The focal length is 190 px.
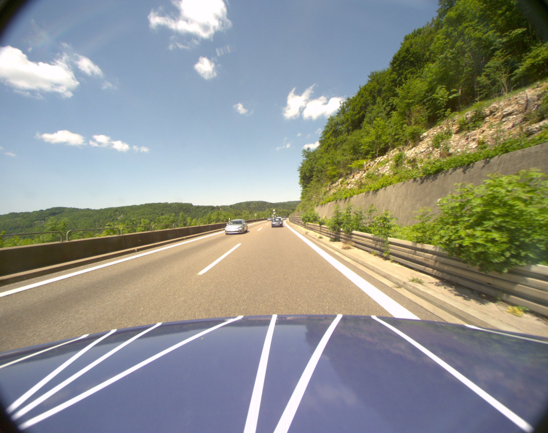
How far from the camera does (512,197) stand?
2496mm

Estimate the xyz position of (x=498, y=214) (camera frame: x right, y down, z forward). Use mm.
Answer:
(3164, -54, 2724)

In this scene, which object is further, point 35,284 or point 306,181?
point 306,181

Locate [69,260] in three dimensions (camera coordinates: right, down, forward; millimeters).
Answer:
(-7551, 1528, 7068)

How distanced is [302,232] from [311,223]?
1477 mm

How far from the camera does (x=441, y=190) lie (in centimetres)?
625

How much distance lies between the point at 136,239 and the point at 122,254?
6.01ft

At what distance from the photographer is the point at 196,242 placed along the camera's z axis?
13886 millimetres

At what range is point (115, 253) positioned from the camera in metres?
9.05

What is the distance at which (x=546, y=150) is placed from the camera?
169 inches

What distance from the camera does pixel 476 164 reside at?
5.34m

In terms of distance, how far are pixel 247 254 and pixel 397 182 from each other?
815 centimetres

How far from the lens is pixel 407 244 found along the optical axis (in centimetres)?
537

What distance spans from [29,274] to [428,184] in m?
13.3

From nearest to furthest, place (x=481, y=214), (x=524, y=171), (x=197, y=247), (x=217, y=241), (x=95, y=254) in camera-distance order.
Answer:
(x=481, y=214), (x=524, y=171), (x=95, y=254), (x=197, y=247), (x=217, y=241)

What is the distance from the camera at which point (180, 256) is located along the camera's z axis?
8.77 metres

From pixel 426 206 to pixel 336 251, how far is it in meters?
3.59

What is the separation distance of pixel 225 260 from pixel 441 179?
8.17 m

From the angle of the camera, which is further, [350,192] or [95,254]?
[350,192]

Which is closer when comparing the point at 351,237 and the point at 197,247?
the point at 351,237

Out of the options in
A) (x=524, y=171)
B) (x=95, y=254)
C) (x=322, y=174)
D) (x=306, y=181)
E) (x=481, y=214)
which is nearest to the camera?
(x=481, y=214)

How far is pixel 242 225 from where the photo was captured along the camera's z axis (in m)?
19.5

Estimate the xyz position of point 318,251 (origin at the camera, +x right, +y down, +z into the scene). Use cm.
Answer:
(211, 159, 935)
